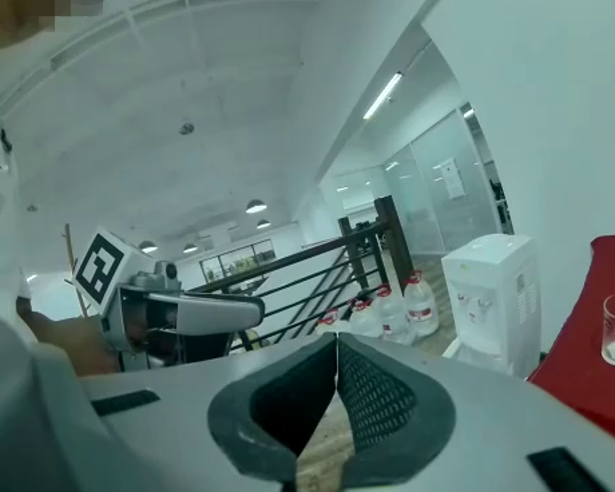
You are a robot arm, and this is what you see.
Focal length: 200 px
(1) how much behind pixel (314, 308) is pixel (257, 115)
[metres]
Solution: 1.13 meters
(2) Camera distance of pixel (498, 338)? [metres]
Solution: 0.54 meters
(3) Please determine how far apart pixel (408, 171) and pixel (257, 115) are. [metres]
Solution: 3.20 meters
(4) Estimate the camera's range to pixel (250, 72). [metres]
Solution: 2.31 meters
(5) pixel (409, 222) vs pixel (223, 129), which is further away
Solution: Pixel (409, 222)
